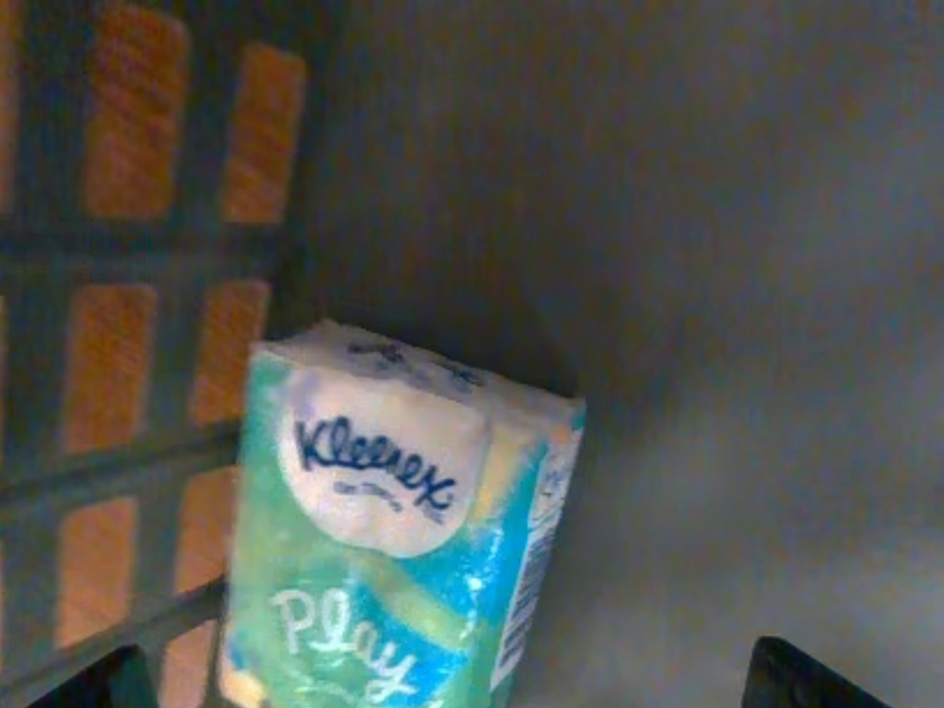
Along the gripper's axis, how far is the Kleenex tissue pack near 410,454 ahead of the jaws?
about 31 millimetres
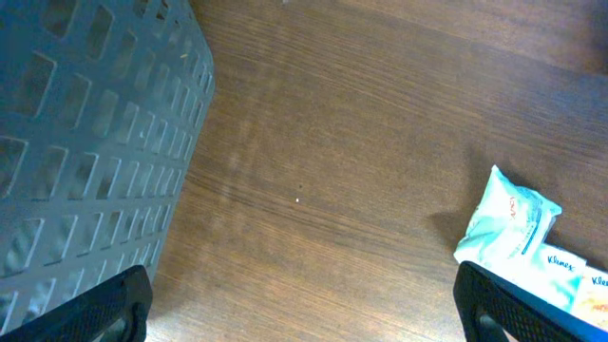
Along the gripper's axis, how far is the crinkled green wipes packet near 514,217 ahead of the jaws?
about 183 millimetres
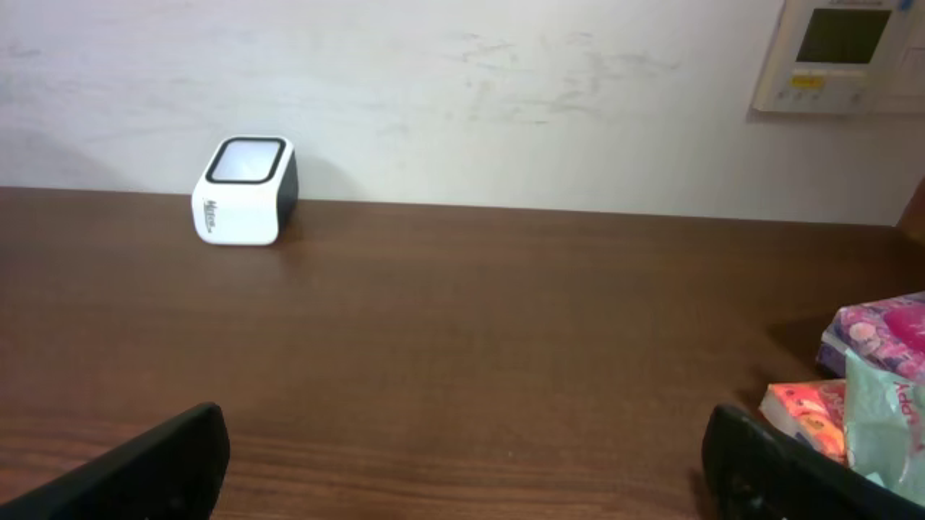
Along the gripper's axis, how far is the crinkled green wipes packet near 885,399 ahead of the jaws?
about 144 millimetres
